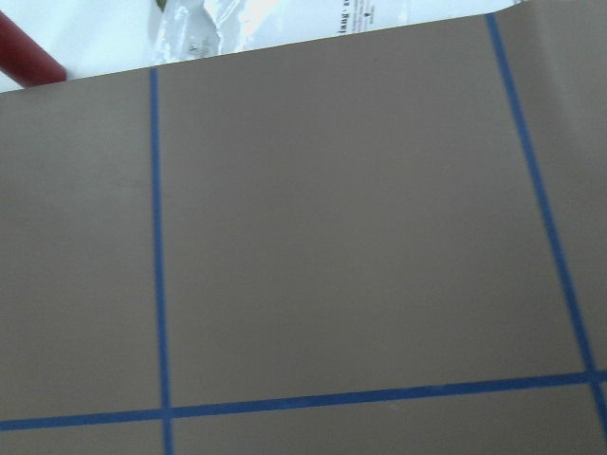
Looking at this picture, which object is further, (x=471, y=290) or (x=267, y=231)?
(x=267, y=231)

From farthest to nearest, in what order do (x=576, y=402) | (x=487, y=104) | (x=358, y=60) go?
(x=358, y=60), (x=487, y=104), (x=576, y=402)

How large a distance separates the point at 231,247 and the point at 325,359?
14.9cm

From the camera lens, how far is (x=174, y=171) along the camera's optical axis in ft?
1.628

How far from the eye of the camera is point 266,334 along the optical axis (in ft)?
1.441

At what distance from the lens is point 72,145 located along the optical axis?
0.522 metres

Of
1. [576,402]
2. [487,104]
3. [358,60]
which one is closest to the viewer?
[576,402]

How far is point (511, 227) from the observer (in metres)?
0.432

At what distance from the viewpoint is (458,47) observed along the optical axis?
487 mm

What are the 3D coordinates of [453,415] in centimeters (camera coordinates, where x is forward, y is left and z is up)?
(39.8, -13.5, -16.8)

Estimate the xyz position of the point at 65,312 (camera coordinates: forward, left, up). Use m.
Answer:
(0.473, 0.256, -0.088)

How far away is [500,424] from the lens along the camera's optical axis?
1.283 feet

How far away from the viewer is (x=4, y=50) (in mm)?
556

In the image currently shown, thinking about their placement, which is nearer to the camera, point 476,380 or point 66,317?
point 476,380

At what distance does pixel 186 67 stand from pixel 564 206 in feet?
1.450

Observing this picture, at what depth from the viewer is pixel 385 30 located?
505 mm

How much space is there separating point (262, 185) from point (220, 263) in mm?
95

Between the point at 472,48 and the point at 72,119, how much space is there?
1.547 ft

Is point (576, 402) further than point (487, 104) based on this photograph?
No

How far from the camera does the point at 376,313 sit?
0.430 meters

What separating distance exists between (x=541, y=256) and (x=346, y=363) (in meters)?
0.212

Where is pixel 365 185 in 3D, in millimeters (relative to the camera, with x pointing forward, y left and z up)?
(463, -65, 47)

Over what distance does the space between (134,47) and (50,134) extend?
0.192 meters
